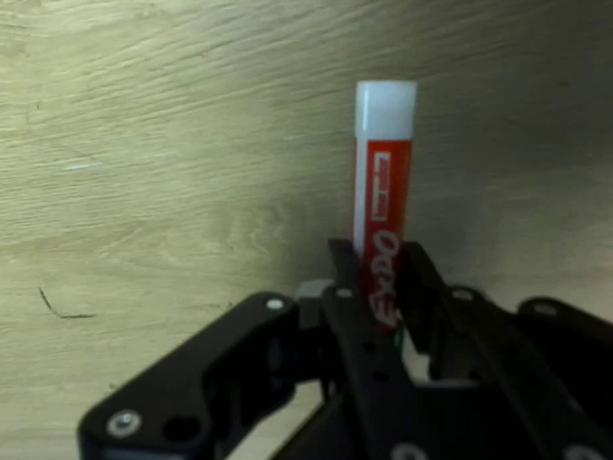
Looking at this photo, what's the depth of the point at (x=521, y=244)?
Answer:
278 mm
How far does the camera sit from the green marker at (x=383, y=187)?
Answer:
152 mm
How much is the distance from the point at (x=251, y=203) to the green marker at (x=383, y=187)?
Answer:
130 mm
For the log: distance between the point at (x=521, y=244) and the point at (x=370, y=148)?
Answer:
165 mm
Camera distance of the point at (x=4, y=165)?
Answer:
263 mm
